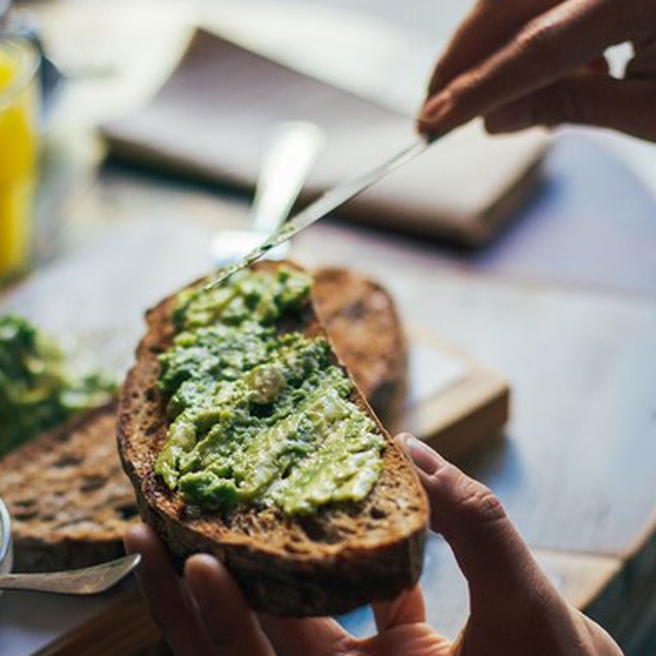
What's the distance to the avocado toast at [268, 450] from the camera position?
about 64.0 cm
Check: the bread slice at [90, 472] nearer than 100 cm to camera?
yes
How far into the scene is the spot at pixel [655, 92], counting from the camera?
about 76.6 cm
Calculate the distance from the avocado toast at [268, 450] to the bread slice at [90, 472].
about 10.9 cm
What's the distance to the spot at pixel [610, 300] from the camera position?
about 82.7 cm
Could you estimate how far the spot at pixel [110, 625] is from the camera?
about 67.4 cm
